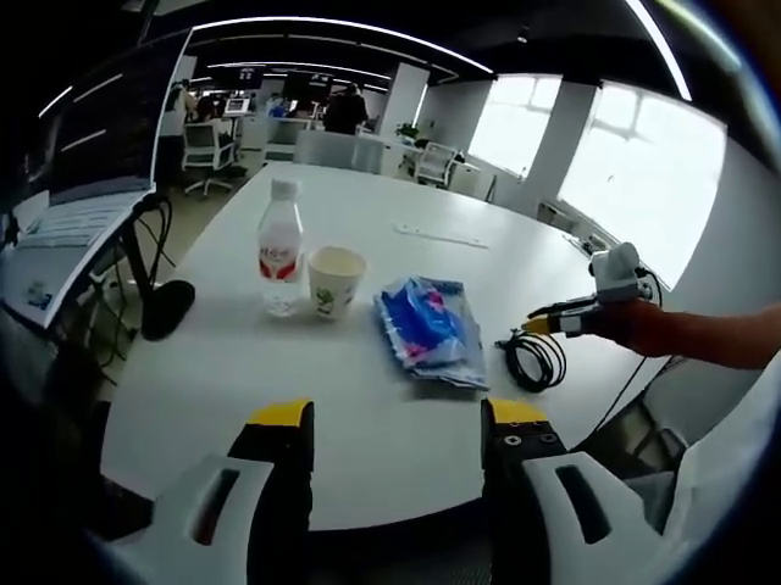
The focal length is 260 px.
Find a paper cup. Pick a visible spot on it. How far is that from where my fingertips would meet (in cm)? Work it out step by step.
Where the fingertips would meet: pixel (393, 390), depth: about 12.4 cm
Paper cup: pixel (339, 262), depth: about 32.7 cm
Ahead = object depth - fingertip depth = 32.7 - 12.4 = 20.3 cm
Right of the fingertips: about -7.3 cm
Down from the fingertips: about -8.7 cm
Straight-line distance = sqrt(ahead^2 + right^2 + down^2) = sqrt(20.3^2 + (-7.3)^2 + (-8.7)^2) = 23.3 cm
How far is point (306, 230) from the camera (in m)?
0.52
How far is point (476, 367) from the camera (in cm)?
32.7
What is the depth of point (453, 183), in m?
3.47
